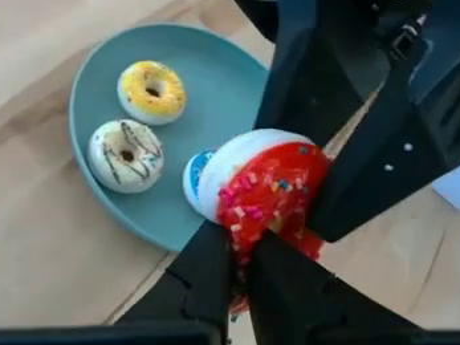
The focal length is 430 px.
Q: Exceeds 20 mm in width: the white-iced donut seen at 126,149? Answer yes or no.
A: yes
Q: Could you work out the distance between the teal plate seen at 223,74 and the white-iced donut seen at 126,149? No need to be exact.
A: about 123 mm
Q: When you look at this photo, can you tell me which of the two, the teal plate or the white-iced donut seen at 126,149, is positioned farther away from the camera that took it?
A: the teal plate
